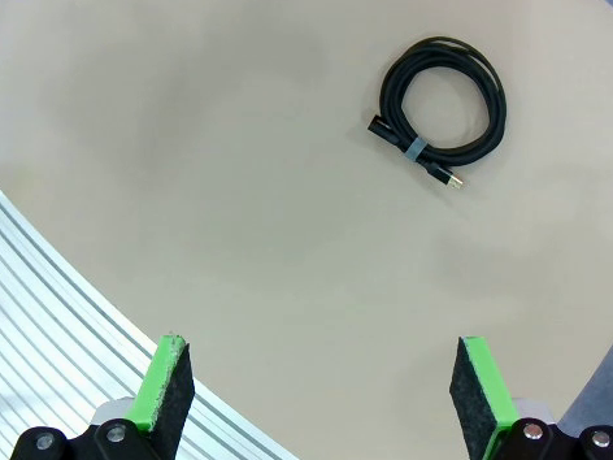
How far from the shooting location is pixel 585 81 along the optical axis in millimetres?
418

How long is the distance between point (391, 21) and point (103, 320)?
0.508m

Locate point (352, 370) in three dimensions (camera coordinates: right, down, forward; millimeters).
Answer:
(42, 129, 419)

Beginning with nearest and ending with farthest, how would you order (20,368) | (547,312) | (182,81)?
(547,312), (182,81), (20,368)

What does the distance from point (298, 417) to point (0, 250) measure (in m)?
0.510

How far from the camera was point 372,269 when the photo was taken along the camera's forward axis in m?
0.423

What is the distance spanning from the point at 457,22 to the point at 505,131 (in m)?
0.122

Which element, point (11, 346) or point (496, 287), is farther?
point (11, 346)

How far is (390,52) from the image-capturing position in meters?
0.434

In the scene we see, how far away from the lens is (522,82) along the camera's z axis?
0.423m

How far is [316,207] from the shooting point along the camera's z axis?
43.0cm

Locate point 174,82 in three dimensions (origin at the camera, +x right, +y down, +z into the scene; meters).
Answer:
(-0.132, -0.148, 0.448)

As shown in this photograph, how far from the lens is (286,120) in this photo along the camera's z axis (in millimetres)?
437

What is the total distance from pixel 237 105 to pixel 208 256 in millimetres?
146

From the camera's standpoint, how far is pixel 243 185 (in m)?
0.436

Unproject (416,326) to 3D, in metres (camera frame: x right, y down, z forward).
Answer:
(0.100, 0.088, 0.418)

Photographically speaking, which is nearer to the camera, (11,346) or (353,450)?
(353,450)

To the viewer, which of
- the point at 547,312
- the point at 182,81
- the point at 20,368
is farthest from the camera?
the point at 20,368

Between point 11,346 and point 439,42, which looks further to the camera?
point 11,346

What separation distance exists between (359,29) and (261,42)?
0.320 feet

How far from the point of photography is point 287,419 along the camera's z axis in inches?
16.55

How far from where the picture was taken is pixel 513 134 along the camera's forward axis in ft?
1.381

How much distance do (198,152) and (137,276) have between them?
0.133 meters
